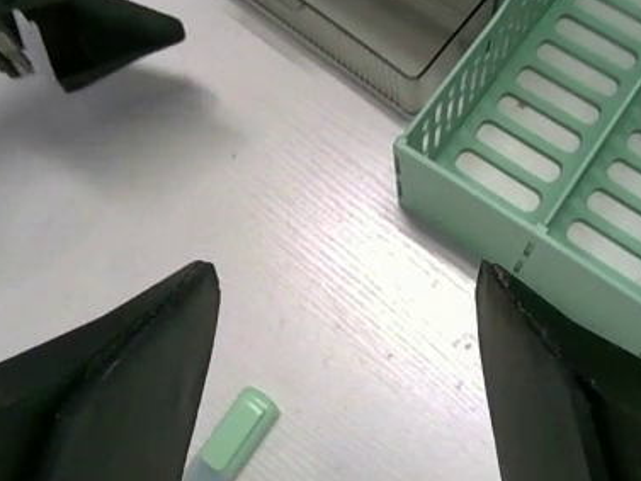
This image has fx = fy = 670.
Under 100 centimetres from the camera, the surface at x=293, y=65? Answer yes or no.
yes
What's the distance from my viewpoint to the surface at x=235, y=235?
41.9 centimetres
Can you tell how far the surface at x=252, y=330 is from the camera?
40.1 centimetres
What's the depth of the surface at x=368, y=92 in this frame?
43.4 centimetres
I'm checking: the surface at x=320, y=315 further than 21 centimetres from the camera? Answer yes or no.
yes
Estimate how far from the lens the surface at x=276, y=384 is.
39.1 centimetres
